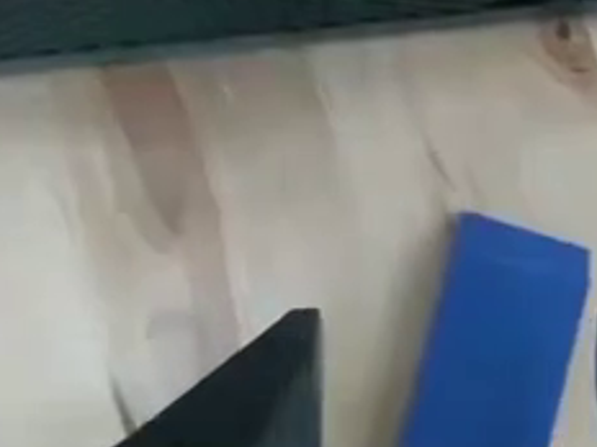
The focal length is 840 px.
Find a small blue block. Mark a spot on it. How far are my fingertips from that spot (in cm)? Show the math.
Where the fingertips would meet: pixel (479, 342), depth: about 10.9 cm
Small blue block: pixel (487, 394), depth: about 11.7 cm
Ahead = object depth - fingertip depth = 11.7 - 10.9 = 0.8 cm
Right of the fingertips: about 0.2 cm
Down from the fingertips: about 0.9 cm
Distance = sqrt(ahead^2 + right^2 + down^2) = sqrt(0.8^2 + 0.2^2 + 0.9^2) = 1.2 cm
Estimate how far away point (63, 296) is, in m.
0.124
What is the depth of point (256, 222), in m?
0.126
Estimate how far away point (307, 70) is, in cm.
13.1
